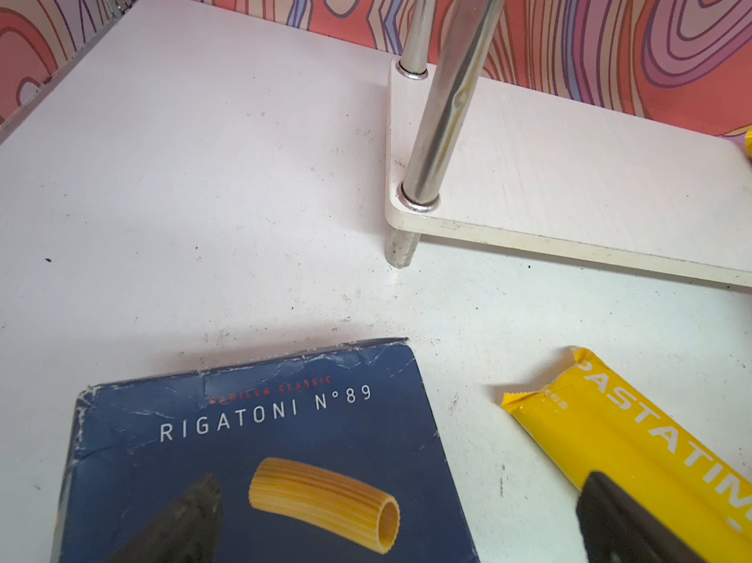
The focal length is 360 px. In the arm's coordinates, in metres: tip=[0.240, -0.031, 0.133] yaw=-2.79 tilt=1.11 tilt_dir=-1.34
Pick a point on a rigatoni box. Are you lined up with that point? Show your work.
Rigatoni box: pixel (345, 541)
Spot straight below the gripper: (356, 525)
Offset right in the image ≈ -0.004 m
Offset up in the image ≈ -0.005 m
Image right, in the arm's axes = (cos(yaw), sin(yaw)) = (cos(-2.79), sin(-2.79)) = (-0.939, -0.344)
Image up, in the arm's axes = (-sin(yaw), cos(yaw)) = (0.344, -0.939)
Move = offset right · image right + offset up · image up = -0.004 · (-0.939, -0.344) + (-0.005) · (0.344, -0.939) = (0.002, 0.006) m
New position = tip + move = (0.240, -0.031) + (0.002, 0.006) = (0.242, -0.025) m
Distance to move = √(0.002² + 0.006²) = 0.006 m
Lined up (within 0.02 m)? 0.006 < 0.02, so yes
